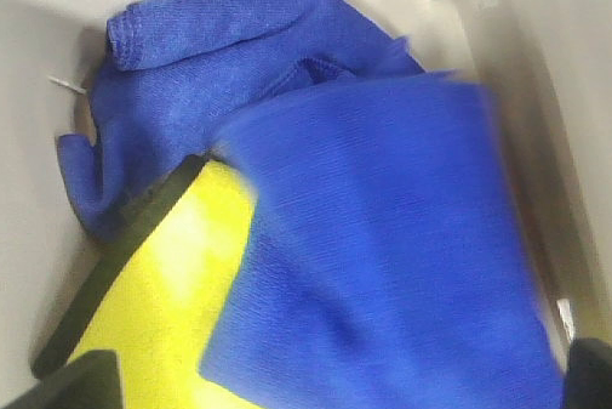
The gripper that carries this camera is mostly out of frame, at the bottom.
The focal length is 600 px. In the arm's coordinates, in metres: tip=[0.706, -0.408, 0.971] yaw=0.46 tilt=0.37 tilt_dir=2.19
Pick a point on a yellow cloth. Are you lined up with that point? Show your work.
Yellow cloth: at (181, 302)
Where the gripper would land: (349, 312)
Error right in the image ≈ -0.073 m
Error up in the image ≈ 0.001 m
Image right, in the arm's axes = (cos(yaw), sin(yaw)) = (cos(0.46), sin(0.46)) = (0.896, 0.444)
Image up, in the arm's axes = (-sin(yaw), cos(yaw)) = (-0.444, 0.896)
Move = error right * image right + error up * image up = -0.073 * (0.896, 0.444) + 0.001 * (-0.444, 0.896) = (-0.066, -0.032) m
New position = tip + move = (0.706, -0.408) + (-0.066, -0.032) = (0.640, -0.440) m
Length of the move = sqrt((-0.066)^2 + (-0.032)^2) = 0.073 m
Lined up (within 0.02 m)? 0.073 >= 0.02, so no
